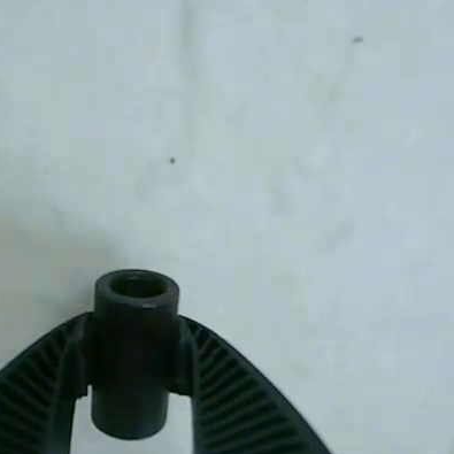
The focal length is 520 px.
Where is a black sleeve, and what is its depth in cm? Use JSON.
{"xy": [133, 352], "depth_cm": 12.2}
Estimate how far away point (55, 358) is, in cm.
11.7
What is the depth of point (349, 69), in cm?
14.9
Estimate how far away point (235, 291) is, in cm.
16.5
